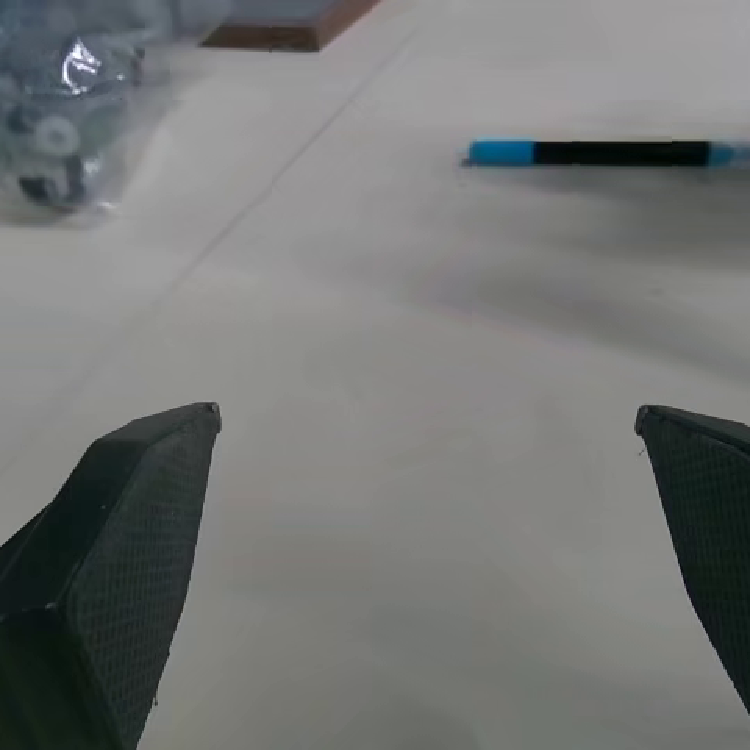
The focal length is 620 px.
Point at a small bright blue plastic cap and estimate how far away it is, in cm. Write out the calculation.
Location: (485, 152)
Edges: (469, 153), (533, 153)
Span in pixels = 533 − 469 = 64 px
Real span ≈ 3.4 cm
Distance from the camera = focal length × real span / span in pixels = 620 × 3.4 / 64 = 32.9 cm
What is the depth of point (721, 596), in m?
0.078
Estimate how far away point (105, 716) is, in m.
0.061
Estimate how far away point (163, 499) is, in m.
0.077
